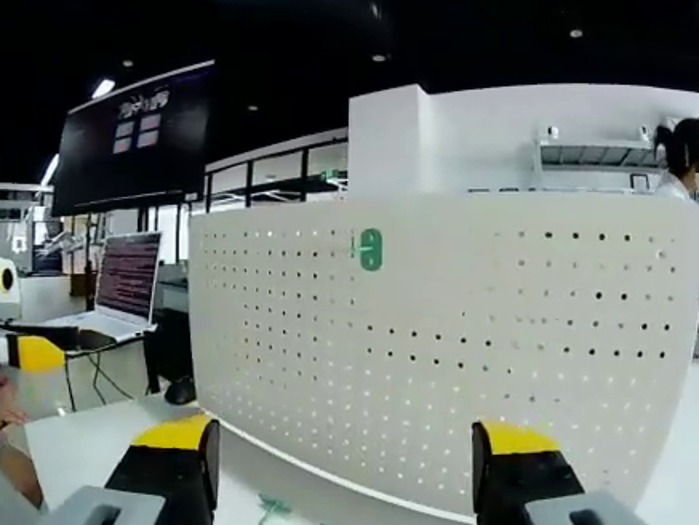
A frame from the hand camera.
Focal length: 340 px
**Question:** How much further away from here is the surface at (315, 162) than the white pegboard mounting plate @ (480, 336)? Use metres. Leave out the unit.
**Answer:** 3.82

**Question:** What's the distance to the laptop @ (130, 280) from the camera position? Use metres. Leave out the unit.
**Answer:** 0.78

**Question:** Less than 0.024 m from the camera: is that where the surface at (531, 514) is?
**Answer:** no

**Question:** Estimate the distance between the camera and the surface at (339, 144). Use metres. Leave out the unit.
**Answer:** 3.89

